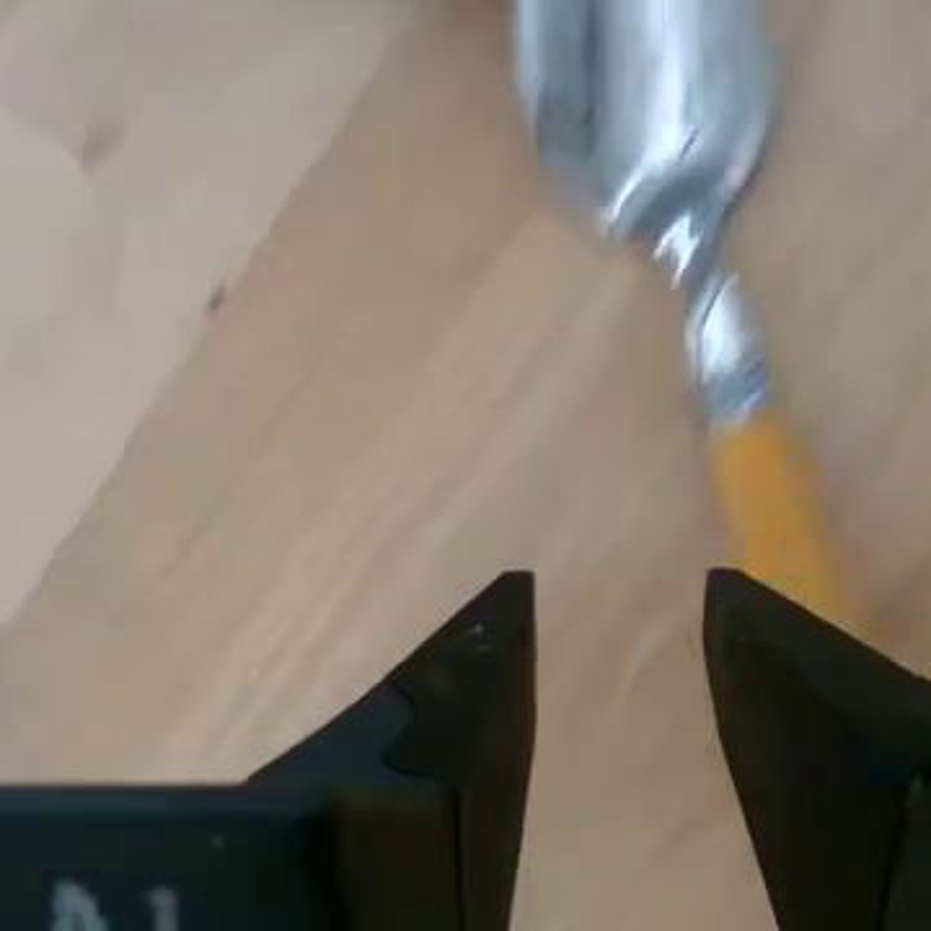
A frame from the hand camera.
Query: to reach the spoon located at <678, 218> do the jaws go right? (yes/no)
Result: Yes
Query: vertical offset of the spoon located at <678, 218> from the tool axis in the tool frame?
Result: Up: 1.9 inches
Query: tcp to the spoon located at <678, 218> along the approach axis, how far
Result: 2.6 inches
